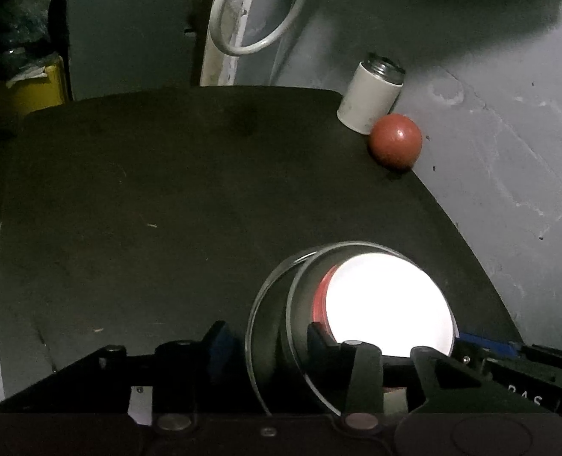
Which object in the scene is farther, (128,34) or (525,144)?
(128,34)

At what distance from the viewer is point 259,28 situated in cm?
58.5

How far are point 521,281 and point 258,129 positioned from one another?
36.4cm

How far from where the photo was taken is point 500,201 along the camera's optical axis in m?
0.309

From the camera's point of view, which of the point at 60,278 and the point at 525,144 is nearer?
the point at 60,278

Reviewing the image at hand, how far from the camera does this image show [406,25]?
14.08 inches

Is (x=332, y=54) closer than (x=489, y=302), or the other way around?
(x=489, y=302)

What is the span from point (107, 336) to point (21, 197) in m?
0.167

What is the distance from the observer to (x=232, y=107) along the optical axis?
1.268 feet

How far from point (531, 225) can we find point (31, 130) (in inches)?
22.90

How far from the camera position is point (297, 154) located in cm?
35.8

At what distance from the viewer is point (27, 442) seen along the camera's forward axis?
35 millimetres

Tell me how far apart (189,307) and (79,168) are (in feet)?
0.598

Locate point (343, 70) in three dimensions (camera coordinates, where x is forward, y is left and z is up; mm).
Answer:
(494, -109, 271)

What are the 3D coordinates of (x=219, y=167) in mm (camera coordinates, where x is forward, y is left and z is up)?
(310, 61, 61)

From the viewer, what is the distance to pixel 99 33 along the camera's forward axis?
695 mm

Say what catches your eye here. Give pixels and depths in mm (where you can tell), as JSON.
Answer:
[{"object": "bright white dish", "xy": [388, 300], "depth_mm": 167}, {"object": "grey wall", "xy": [521, 151], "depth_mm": 271}, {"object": "red ball", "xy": [396, 141], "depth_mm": 362}, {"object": "steel bowl", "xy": [294, 300]}, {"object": "black table", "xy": [179, 193], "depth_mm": 275}, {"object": "red bowl", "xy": [320, 296], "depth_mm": 166}]

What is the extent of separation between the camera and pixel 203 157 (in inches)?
12.34
